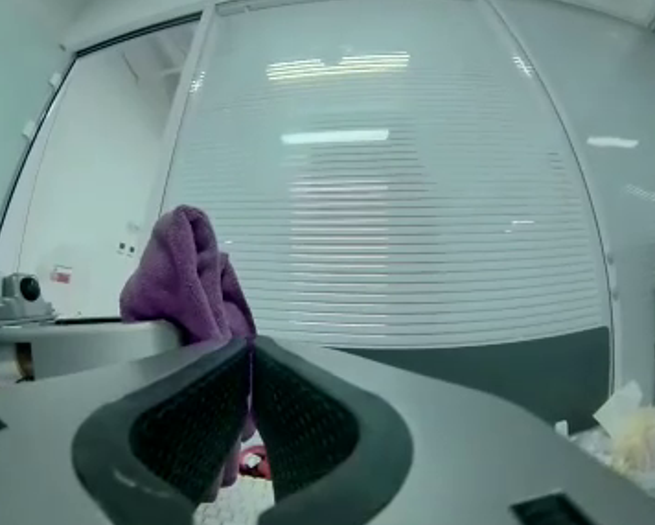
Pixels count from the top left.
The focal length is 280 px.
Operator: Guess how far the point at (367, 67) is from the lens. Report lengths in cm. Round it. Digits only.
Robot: 80
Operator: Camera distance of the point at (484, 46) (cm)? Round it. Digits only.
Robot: 84
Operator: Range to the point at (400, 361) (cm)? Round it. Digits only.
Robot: 58
